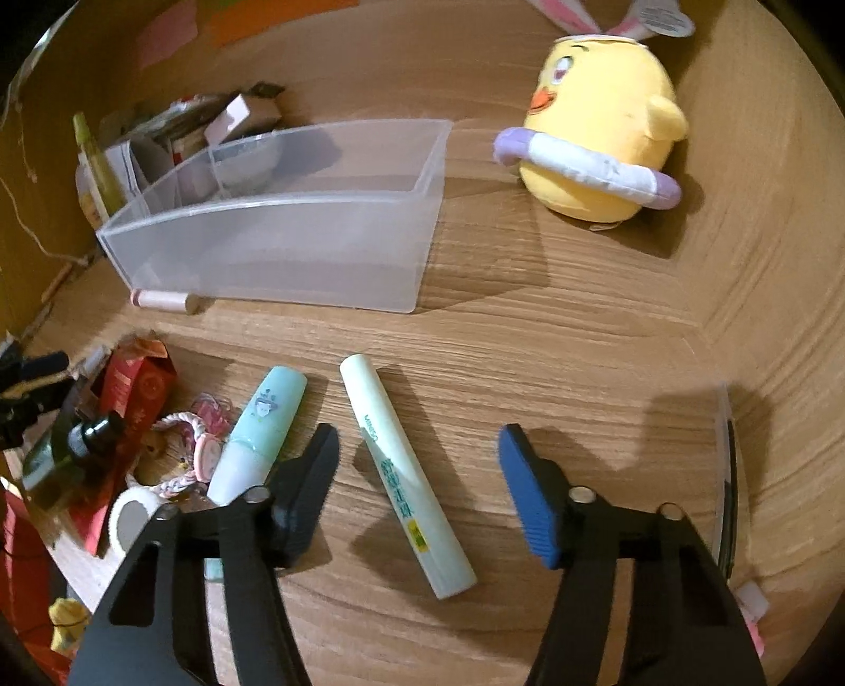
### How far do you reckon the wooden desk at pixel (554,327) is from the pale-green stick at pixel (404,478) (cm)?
11.7

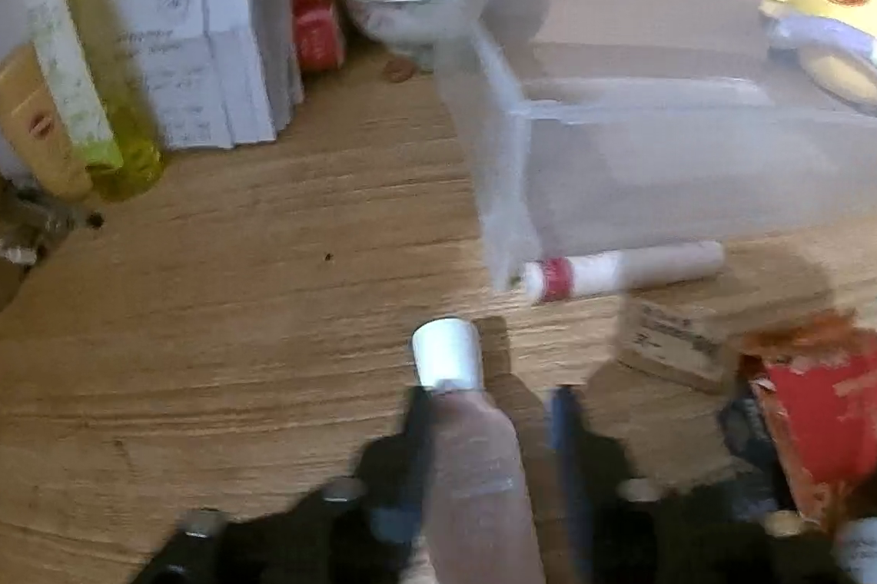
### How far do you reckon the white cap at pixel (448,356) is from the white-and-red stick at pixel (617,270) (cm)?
7.2

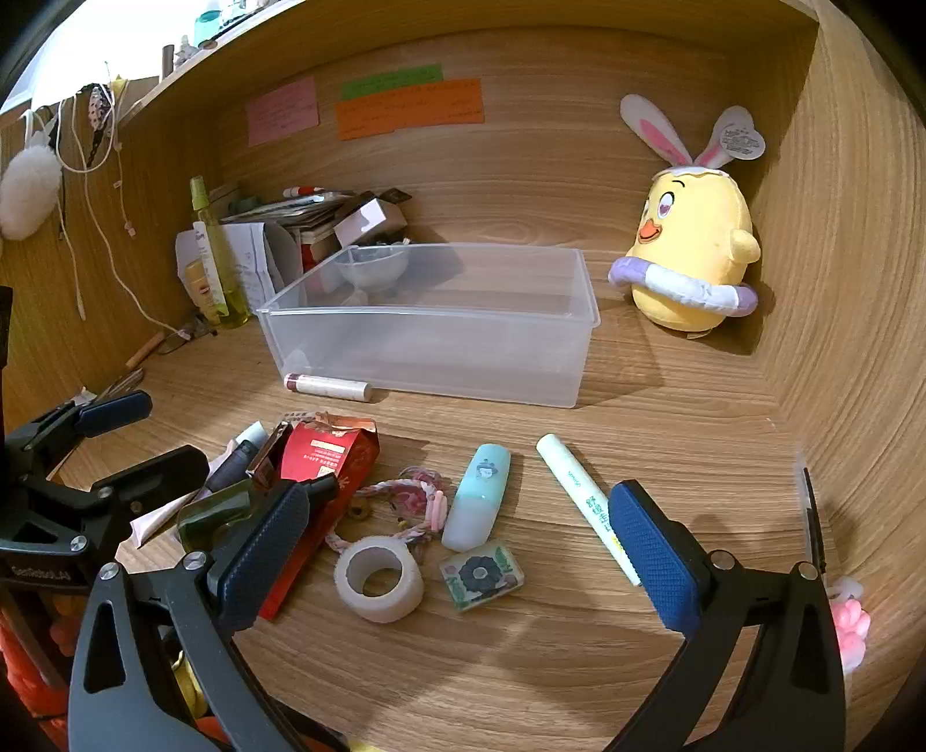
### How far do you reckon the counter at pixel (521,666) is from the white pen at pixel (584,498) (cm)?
9.4

